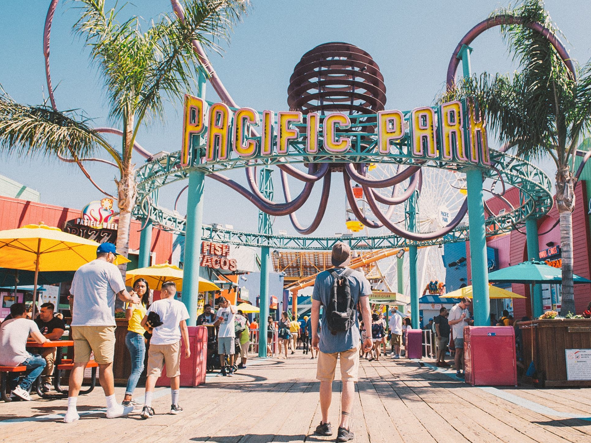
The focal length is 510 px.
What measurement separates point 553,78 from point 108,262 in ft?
32.1

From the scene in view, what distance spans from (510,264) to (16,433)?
73.8 ft

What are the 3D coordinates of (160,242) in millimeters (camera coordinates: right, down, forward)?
(-6319, 1004, 24202)

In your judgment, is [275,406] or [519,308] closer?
[275,406]

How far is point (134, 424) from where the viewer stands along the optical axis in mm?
5371

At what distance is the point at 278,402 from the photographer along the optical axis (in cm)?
725

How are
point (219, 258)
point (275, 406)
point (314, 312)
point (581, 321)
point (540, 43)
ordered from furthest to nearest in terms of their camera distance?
point (219, 258)
point (540, 43)
point (581, 321)
point (275, 406)
point (314, 312)

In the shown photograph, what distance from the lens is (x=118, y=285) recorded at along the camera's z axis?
5866 mm

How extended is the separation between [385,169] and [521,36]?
1255 inches

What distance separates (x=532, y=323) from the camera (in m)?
9.24

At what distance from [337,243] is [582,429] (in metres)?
3.00

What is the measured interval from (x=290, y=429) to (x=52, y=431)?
7.40ft

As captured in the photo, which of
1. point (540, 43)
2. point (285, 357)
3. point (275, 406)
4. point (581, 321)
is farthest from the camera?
point (285, 357)

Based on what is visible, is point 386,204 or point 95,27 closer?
point 95,27

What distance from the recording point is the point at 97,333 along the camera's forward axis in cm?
571

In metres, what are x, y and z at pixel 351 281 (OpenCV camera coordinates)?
(0.54, 0.58, 4.84)

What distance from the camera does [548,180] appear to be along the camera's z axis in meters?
14.5

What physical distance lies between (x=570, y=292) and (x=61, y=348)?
9688 millimetres

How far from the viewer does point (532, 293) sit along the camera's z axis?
1487 cm

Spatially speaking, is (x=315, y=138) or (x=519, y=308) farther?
(x=519, y=308)

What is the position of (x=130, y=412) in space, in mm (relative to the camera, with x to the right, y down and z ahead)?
(-1915, 2222, 6030)

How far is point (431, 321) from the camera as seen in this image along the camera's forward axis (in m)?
22.6

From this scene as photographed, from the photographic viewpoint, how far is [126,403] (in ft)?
20.3
